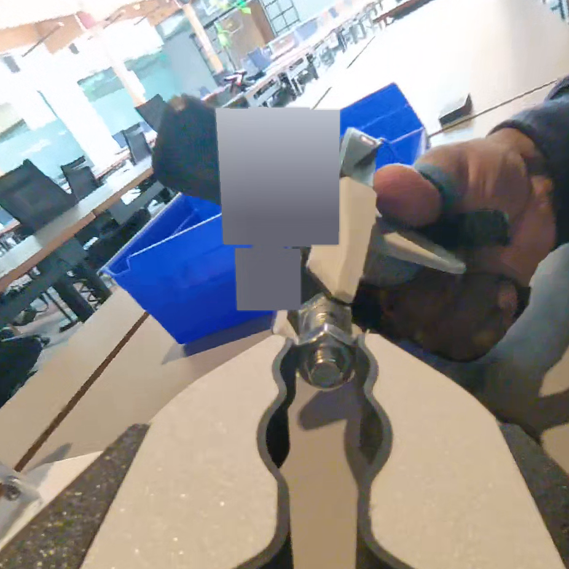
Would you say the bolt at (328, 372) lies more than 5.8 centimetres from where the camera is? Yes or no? Yes.
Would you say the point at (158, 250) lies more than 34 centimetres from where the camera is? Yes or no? Yes.
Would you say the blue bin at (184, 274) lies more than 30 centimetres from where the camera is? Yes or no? Yes.
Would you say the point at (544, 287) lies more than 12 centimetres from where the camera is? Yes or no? Yes.
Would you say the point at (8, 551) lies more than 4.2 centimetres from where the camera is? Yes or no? Yes.
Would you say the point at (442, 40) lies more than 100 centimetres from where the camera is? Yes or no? Yes.
